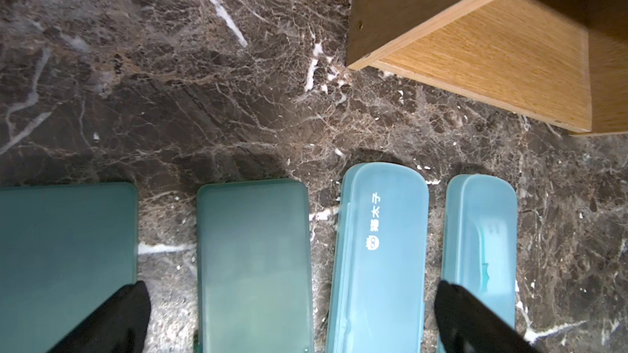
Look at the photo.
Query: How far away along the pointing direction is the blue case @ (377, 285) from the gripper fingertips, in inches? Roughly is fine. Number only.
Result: 3
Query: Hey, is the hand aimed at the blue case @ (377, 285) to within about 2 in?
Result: no
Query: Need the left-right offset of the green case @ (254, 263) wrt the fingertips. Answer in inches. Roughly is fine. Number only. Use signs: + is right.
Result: -1
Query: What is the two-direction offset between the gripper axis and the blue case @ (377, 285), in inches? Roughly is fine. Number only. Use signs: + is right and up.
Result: (2, -4)
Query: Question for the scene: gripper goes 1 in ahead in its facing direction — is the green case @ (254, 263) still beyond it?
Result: yes
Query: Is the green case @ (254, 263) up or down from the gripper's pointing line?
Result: down
